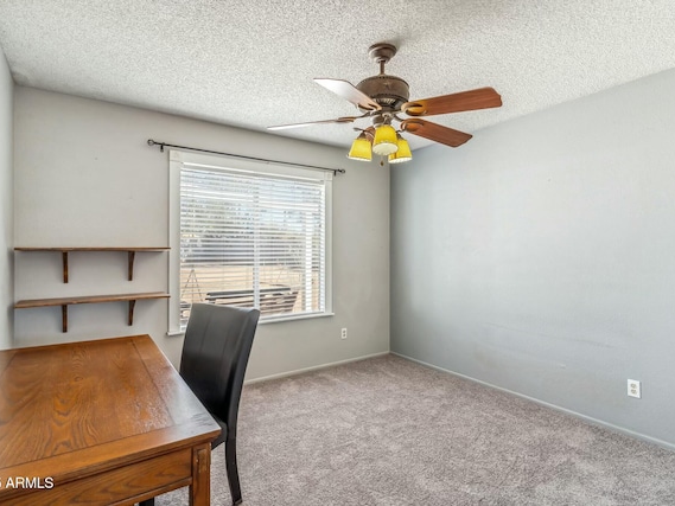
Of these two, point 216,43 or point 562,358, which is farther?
point 562,358

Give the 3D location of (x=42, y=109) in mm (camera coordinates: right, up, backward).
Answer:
(-2054, 999, -2715)

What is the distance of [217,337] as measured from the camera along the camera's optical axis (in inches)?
75.6

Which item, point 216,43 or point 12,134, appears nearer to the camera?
point 216,43

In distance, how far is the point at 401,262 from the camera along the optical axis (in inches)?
171

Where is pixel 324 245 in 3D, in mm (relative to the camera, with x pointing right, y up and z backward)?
(-133, 74, -3991)

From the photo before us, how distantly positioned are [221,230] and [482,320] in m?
2.50

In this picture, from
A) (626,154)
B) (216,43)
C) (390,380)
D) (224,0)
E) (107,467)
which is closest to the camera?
(107,467)

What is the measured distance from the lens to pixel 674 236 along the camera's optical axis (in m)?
2.29

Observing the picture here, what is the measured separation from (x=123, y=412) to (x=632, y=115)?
3.23m

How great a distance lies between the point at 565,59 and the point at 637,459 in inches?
94.1

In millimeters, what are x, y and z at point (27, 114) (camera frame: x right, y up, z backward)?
(-2117, 950, -2672)

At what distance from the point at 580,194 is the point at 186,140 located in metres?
3.12

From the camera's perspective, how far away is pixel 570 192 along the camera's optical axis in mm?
2815

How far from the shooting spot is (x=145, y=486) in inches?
38.5

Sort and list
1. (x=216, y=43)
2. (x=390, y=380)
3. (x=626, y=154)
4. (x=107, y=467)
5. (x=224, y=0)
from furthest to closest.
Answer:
(x=390, y=380), (x=626, y=154), (x=216, y=43), (x=224, y=0), (x=107, y=467)

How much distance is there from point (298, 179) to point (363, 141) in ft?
5.59

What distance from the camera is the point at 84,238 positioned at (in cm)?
283

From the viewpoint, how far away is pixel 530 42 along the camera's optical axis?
2021 millimetres

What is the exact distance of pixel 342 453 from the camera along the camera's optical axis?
2305mm

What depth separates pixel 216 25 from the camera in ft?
6.35

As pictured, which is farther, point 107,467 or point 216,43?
point 216,43

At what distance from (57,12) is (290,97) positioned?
4.46 ft
